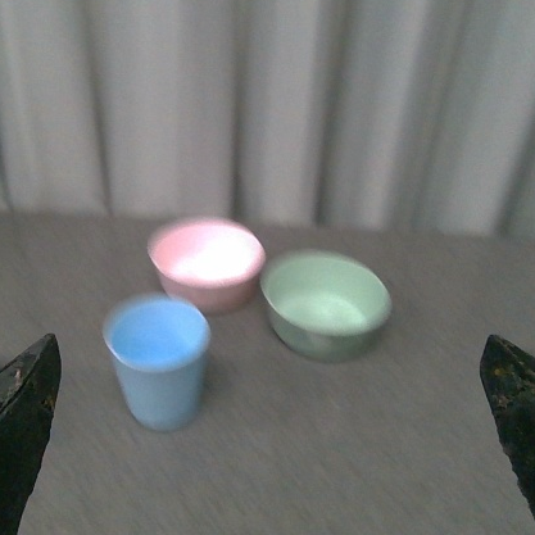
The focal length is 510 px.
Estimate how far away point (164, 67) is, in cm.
58.7
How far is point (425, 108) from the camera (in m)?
0.629
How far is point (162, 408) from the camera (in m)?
0.390
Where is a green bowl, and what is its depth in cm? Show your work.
Location: (327, 303)
Edge pixels: (270, 264), (371, 339)
Span in pixels = sqrt((371 - 270)^2 + (339 - 264)^2) = 126 px
Actual span: about 12.2 cm
Distance = focal length * actual span / span in pixels = 510 * 12.2 / 126 = 49.4 cm
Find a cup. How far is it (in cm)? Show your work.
Location: (157, 335)
Edge pixels: (144, 296), (186, 422)
Span in pixels = sqrt((186 - 144)^2 + (422 - 296)^2) = 133 px
Actual span: about 10.7 cm
Distance = focal length * actual span / span in pixels = 510 * 10.7 / 133 = 41.0 cm
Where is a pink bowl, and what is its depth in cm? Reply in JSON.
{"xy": [208, 259], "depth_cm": 60.1}
